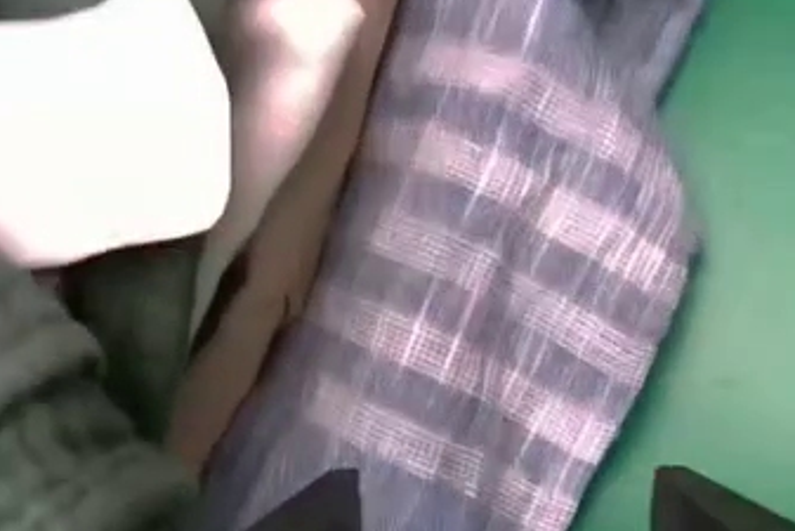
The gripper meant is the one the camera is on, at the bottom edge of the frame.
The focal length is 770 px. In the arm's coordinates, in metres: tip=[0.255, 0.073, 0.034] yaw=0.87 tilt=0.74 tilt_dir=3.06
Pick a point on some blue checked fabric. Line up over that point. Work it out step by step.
Blue checked fabric: at (470, 350)
Spot straight below the gripper: (603, 515)
Error right in the picture ≈ -0.022 m
Error up in the picture ≈ 0.032 m
Picture right, in the arm's axes = (cos(yaw), sin(yaw)) = (cos(0.87), sin(0.87)) = (0.645, 0.764)
Picture up, in the arm's axes = (-sin(yaw), cos(yaw)) = (-0.764, 0.645)
Move = error right * picture right + error up * picture up = -0.022 * (0.645, 0.764) + 0.032 * (-0.764, 0.645) = (-0.039, 0.004) m
Goal = tip + move = (0.255, 0.073) + (-0.039, 0.004) = (0.216, 0.077) m
Length of the move = sqrt((-0.039)^2 + 0.004^2) = 0.039 m
Lined up before the move (within 0.02 m)? 0.039 >= 0.02, so no
